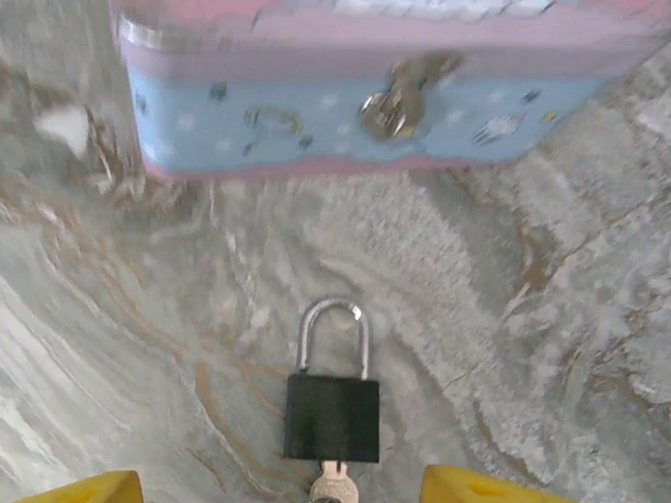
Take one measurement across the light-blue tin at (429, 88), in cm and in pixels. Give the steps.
Real size ~ 15.8 cm
Edge pixels: (127, 88), (599, 88)
Apparent size = 599 - 127 = 472 px
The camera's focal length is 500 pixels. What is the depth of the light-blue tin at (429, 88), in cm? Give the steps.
Depth = focal length * real size / apparent size = 500 * 15.8 / 472 = 16.7 cm
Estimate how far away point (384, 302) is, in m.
0.192
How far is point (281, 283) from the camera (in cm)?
18.7
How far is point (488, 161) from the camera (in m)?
0.215
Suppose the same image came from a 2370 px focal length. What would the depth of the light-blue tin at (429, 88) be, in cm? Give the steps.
Depth = focal length * real size / apparent size = 2370 * 15.8 / 472 = 79.3 cm
